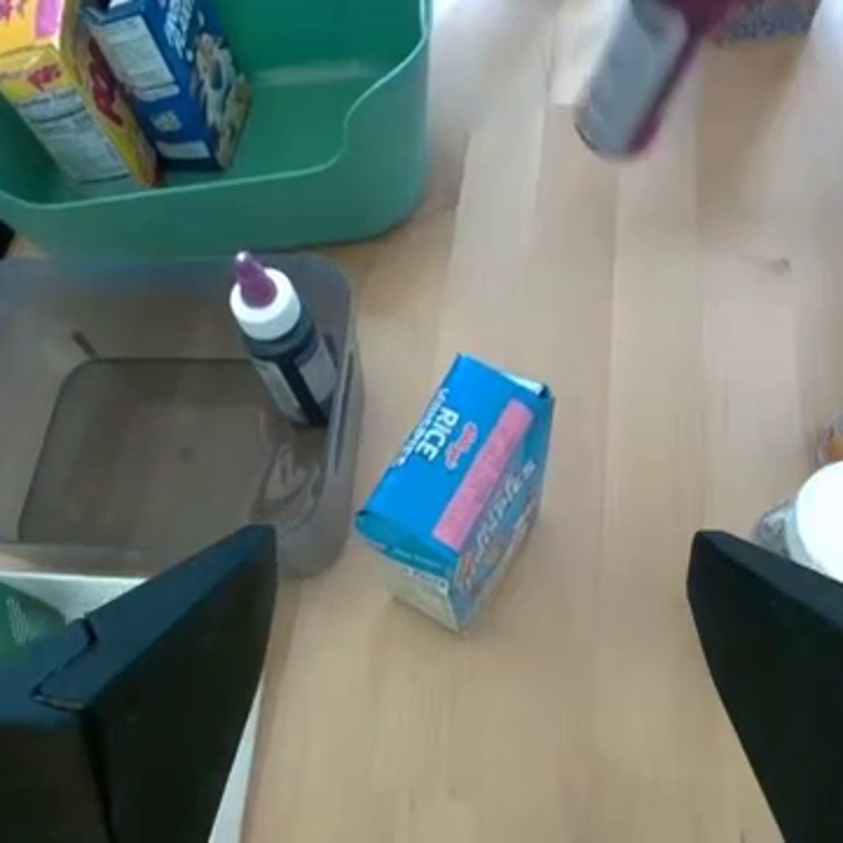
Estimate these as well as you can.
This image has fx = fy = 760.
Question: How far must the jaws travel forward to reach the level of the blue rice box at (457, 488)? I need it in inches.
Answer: About 5.0 in.

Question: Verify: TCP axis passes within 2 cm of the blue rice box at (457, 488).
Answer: No.

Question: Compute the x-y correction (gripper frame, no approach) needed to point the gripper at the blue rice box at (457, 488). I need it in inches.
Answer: Right: 0.2 in and down: 1.8 in.

